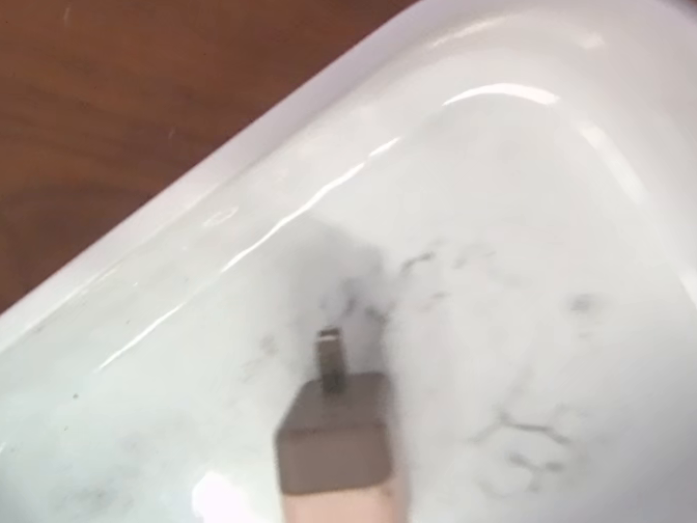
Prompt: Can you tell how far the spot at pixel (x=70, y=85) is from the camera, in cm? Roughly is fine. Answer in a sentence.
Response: The z-distance from the camera to the spot at pixel (x=70, y=85) is 19 centimeters.

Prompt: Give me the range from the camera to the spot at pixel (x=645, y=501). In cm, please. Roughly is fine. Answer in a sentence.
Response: The photo places the spot at pixel (x=645, y=501) at a depth of 20 centimeters.

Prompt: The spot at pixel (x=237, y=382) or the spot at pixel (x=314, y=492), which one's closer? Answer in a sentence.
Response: In the comparison between the spot at pixel (x=314, y=492) and the spot at pixel (x=237, y=382), the closer to the camera is the spot at pixel (x=314, y=492).

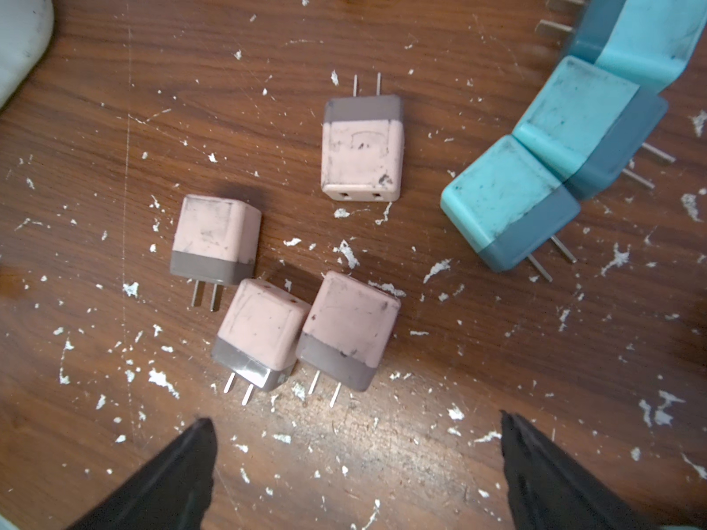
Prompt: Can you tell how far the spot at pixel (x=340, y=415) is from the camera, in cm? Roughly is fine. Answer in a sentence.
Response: The z-distance from the camera to the spot at pixel (x=340, y=415) is 17 centimeters.

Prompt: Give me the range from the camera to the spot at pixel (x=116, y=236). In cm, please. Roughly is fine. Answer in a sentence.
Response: The photo places the spot at pixel (x=116, y=236) at a depth of 21 centimeters.

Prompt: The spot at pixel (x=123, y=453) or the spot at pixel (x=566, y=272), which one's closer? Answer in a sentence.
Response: In the comparison between the spot at pixel (x=566, y=272) and the spot at pixel (x=123, y=453), the closer to the camera is the spot at pixel (x=566, y=272).

